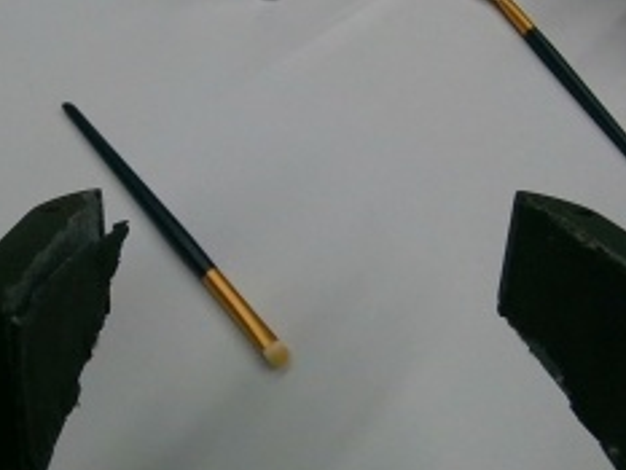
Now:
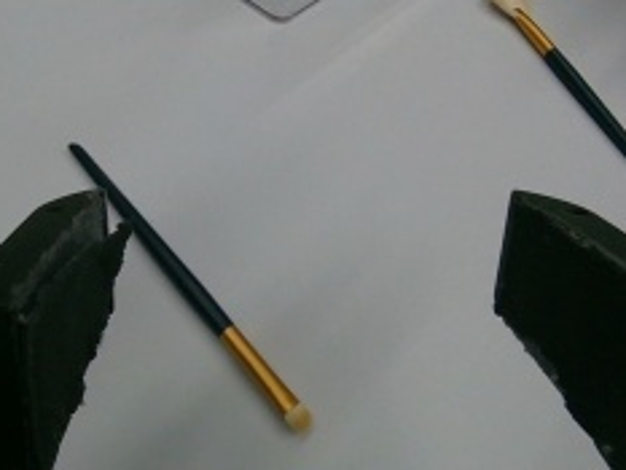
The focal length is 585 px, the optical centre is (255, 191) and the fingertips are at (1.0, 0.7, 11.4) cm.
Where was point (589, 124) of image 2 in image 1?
[567, 99]
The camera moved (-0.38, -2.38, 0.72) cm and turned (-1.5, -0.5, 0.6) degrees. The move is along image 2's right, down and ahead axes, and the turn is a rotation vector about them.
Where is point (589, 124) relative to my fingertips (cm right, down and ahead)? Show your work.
In image 1: (567, 99)
Lens distortion: small
With the camera's turn undone = (567, 99) rotated by (1.5, 0.5, -0.6) degrees = (574, 79)
Disparity in y = 79 - 124 = -45 px
Pixels from centre = 79 - 191 = -112 px
Depth = (focal length * move down - pixels from centre * move ahead) / disparity = (585 * (-2.38) - (-112) * 0.72) / (-45) = (-1392.3 - (-80.64)) / (-45) = -1311.66 / (-45) = 29.1 cm
Right of the camera ~ 16.8 cm
Down from the camera ~ -3.3 cm
Offset = (right, down, depth) - fingertips = (16.8, -3.3, 29.1) - (1.0, 0.7, 11.4) = (15.8, -4.0, 17.7) cm
Between the fingers? no
